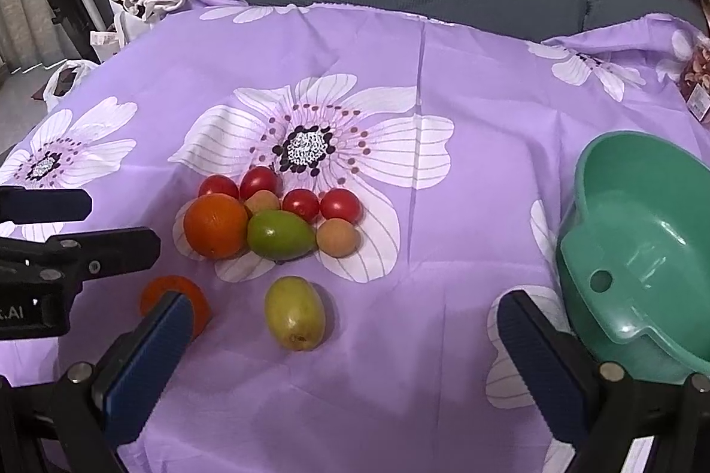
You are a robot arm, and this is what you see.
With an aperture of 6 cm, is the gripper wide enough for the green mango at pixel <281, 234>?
yes

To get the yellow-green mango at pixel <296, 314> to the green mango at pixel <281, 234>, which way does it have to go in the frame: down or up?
up

